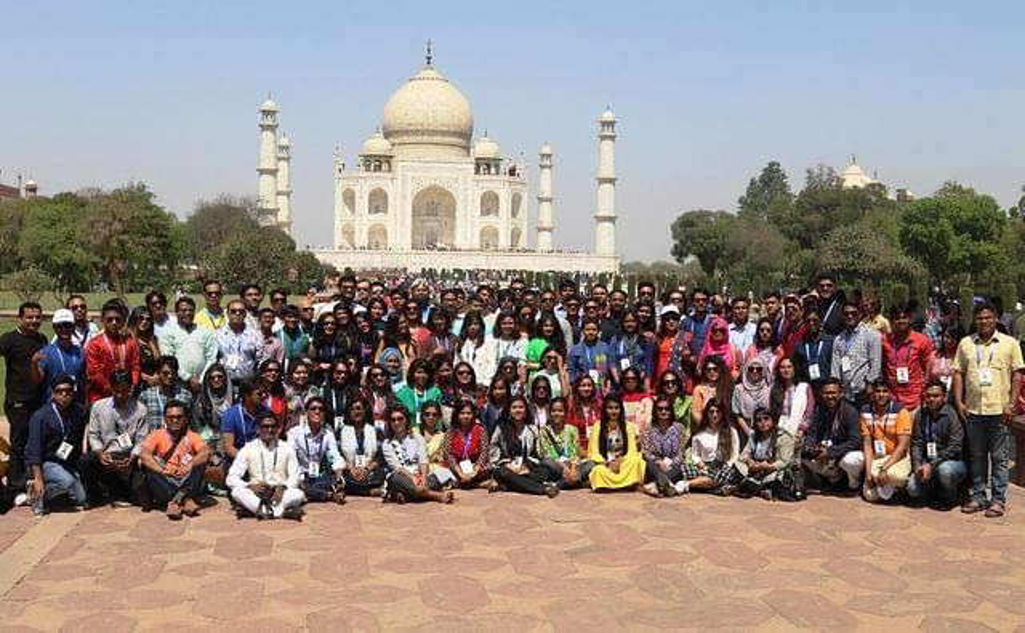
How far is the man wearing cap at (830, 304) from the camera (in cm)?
692.0
